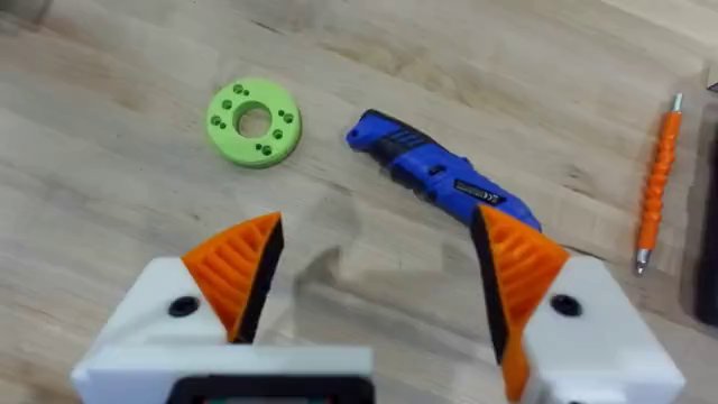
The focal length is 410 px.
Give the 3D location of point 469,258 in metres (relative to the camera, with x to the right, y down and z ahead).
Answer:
(0.105, 0.062, 0.410)

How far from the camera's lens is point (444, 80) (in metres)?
0.442

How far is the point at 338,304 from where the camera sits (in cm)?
39.3

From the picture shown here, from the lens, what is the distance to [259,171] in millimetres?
410

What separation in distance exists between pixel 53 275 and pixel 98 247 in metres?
0.046

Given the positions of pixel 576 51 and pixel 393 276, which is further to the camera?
pixel 576 51

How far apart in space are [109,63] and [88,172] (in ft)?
0.377

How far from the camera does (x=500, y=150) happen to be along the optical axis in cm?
43.2

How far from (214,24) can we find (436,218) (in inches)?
12.21

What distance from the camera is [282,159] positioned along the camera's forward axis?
40.6 cm

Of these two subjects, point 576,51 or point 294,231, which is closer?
point 294,231

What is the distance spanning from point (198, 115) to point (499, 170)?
0.315 m

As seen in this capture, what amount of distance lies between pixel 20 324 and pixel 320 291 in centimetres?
27.2

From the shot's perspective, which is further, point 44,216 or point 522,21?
point 522,21

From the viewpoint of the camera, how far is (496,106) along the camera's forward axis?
44.1cm

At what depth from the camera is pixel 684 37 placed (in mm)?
473

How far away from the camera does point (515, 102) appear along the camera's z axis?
0.443 metres

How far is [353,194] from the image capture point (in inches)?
16.25

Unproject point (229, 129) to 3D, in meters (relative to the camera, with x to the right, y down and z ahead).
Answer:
(-0.130, -0.064, 0.395)

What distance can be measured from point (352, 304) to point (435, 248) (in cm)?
9.9

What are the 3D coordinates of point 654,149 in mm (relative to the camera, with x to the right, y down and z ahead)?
(316, -51, 445)
